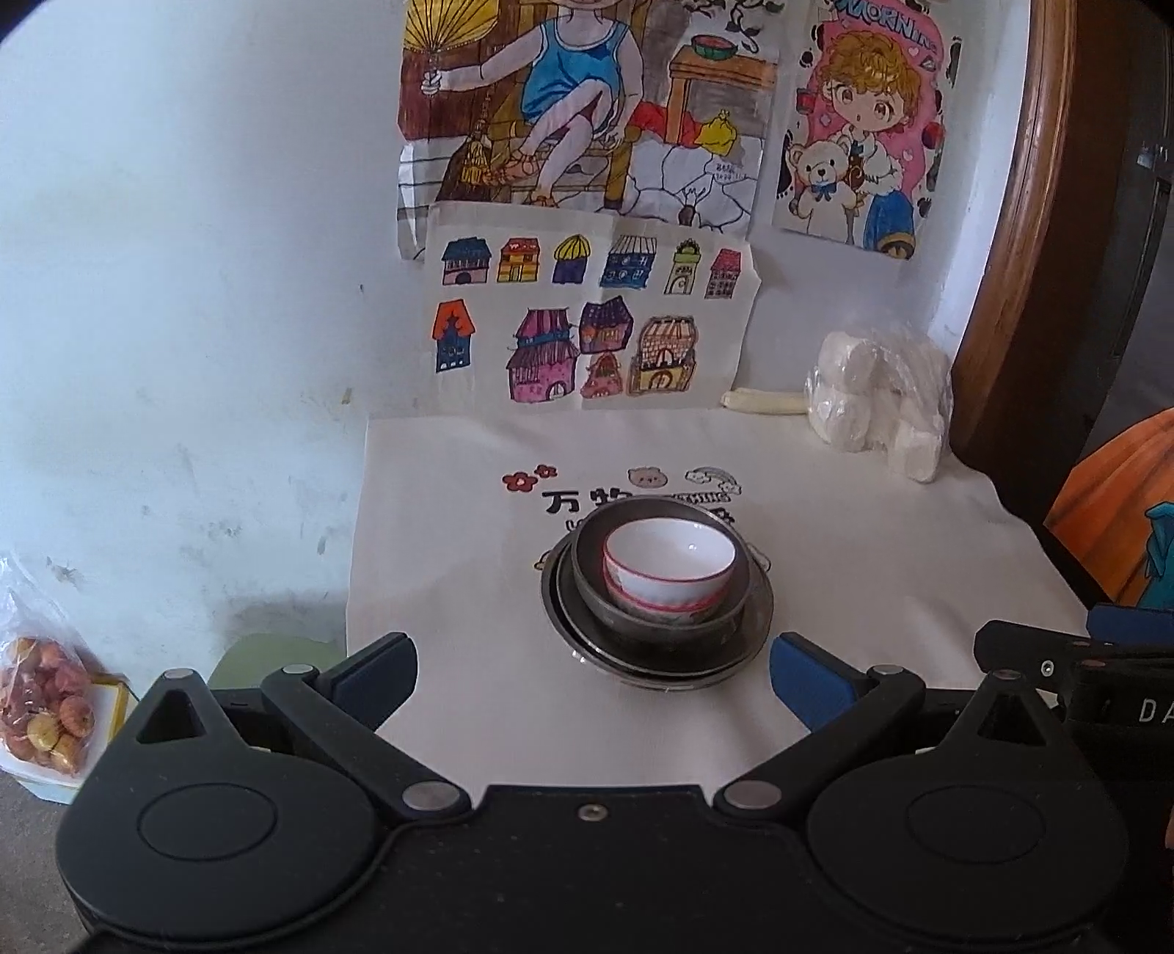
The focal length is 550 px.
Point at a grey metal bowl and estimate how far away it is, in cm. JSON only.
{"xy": [593, 531], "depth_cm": 39.1}
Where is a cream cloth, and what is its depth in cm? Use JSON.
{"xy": [886, 568], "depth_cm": 47.6}
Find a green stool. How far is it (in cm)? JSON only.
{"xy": [258, 654], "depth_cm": 59.9}
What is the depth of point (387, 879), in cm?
4.4
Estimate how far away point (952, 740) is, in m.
0.063
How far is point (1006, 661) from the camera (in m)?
0.141
